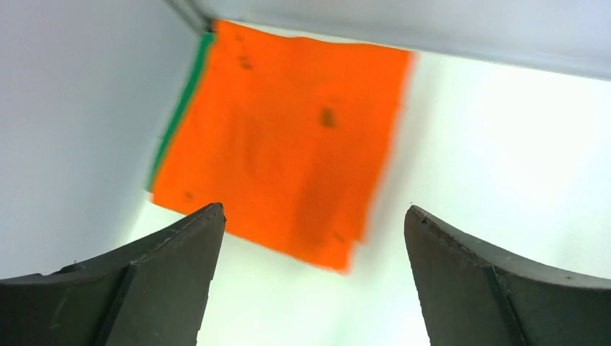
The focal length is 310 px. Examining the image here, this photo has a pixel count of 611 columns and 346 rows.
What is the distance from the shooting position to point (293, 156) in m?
0.32

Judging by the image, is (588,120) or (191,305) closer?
(191,305)

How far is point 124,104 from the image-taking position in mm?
386

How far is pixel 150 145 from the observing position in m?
0.42

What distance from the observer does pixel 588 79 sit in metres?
0.28

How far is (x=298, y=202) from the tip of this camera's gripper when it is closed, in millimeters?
157

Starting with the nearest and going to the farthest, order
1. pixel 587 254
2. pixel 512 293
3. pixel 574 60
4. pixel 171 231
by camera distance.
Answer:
pixel 512 293 → pixel 171 231 → pixel 587 254 → pixel 574 60

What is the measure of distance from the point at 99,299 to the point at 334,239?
0.24 metres

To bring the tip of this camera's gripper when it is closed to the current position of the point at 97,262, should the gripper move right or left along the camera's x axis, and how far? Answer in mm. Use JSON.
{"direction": "left", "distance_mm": 56}

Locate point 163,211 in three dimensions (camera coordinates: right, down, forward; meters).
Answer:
(-0.177, 0.047, 0.374)

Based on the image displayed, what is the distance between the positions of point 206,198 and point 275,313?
0.14 m

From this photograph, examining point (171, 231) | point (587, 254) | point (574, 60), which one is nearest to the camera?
point (171, 231)

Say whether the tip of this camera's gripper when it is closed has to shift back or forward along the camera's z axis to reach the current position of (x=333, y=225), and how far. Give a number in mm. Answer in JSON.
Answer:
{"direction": "forward", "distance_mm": 144}

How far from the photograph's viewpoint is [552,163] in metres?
0.27

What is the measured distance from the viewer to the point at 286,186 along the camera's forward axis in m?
0.31

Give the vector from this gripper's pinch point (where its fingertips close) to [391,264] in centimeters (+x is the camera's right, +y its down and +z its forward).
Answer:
(7.6, 6.6, 14.2)

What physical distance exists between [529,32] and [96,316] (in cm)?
35.2

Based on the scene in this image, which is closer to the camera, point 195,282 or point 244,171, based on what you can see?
point 195,282

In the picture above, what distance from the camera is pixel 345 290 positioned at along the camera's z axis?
0.974 ft

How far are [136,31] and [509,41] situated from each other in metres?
0.41

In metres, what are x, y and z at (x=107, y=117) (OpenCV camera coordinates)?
(-0.244, -0.067, 0.370)

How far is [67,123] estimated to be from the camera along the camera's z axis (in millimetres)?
333

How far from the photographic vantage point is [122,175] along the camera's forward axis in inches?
16.01

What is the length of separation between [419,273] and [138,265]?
10.1 cm

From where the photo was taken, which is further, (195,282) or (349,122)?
(349,122)

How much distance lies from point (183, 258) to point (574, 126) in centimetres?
33.5

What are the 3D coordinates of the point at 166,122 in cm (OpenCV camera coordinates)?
(-20.0, -6.9, 42.8)
